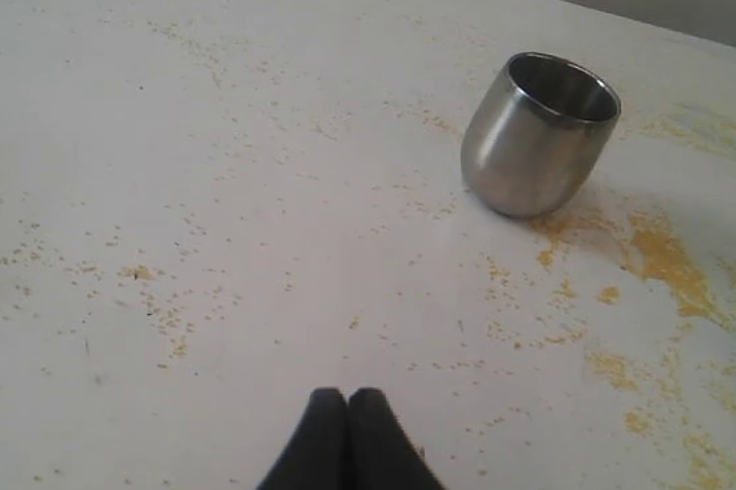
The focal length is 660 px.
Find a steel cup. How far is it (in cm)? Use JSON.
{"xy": [538, 134], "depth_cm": 33.6}
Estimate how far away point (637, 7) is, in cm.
69.9
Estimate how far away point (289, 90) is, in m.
0.423
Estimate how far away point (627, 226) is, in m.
0.406
